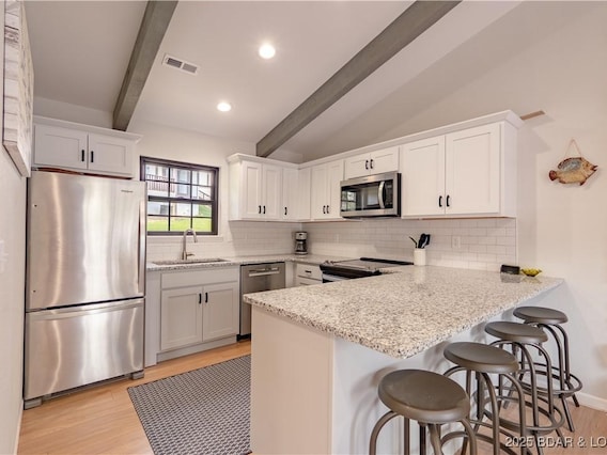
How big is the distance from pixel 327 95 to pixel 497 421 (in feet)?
9.70

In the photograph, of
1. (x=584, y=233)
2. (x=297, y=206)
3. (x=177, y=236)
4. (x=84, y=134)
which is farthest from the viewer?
(x=297, y=206)

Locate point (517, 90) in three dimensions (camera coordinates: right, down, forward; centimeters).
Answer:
(188, -121, 269)

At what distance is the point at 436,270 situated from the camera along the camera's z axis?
2.84m

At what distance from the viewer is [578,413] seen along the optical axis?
2.21 m

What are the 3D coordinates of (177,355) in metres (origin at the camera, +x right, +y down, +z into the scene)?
(-1.26, 1.29, 3.24)

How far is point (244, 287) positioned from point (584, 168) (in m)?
3.29

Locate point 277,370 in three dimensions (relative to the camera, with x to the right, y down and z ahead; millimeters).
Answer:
(-121, 671, 1491)

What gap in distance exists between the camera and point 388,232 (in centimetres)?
373

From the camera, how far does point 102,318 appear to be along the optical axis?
2646mm

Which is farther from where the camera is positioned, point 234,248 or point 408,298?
point 234,248

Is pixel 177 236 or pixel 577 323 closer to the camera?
pixel 577 323

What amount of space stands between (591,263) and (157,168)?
4.23 metres

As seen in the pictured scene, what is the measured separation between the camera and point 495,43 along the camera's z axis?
272 cm

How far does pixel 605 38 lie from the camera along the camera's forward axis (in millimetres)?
2253

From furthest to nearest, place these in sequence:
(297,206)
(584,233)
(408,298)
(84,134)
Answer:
(297,206) > (84,134) > (584,233) > (408,298)

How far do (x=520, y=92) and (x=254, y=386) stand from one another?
123 inches

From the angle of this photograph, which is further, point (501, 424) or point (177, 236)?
point (177, 236)

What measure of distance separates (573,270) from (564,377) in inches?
31.7

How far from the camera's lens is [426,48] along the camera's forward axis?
285 cm

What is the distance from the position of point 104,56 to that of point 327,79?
76.6 inches

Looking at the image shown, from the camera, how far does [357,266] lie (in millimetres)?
3256

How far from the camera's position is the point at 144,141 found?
3581 millimetres
